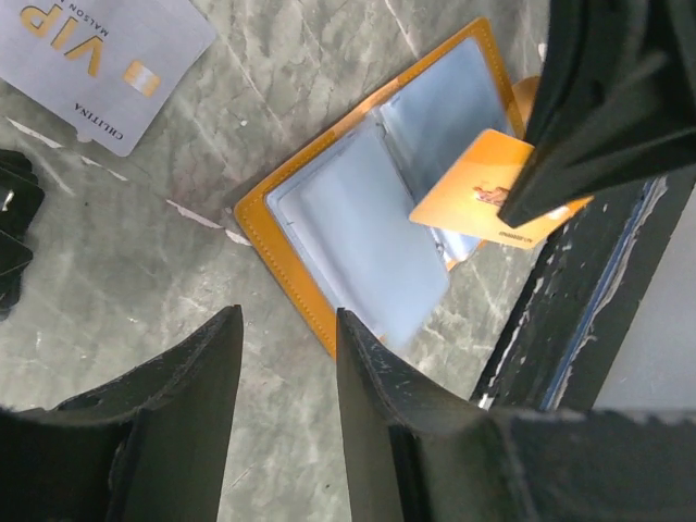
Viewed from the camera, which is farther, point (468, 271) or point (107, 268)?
point (468, 271)

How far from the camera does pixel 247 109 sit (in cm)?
19.0

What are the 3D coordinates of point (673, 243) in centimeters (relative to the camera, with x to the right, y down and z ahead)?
(25.3, -1.4, 38.6)

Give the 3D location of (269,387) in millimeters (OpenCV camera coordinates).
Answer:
(-38, 60, 221)

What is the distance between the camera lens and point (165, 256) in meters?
0.184

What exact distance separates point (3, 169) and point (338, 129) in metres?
0.130

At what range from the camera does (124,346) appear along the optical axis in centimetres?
18.2

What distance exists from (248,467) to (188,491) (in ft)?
0.510

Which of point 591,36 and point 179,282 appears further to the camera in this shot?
point 179,282

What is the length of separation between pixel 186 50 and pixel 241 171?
0.050 metres

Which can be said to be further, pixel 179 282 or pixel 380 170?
pixel 380 170

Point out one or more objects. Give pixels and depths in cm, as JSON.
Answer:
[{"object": "orange-tan credit card", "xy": [491, 190], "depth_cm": 21.4}, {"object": "silver VIP card", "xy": [82, 49], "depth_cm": 15.2}]

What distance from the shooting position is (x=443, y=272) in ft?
0.835

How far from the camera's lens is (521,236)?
245mm

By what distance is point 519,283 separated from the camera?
0.303 metres

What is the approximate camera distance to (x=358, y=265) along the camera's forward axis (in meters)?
0.219

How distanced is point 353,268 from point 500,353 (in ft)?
0.470

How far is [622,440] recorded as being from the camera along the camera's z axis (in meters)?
0.034
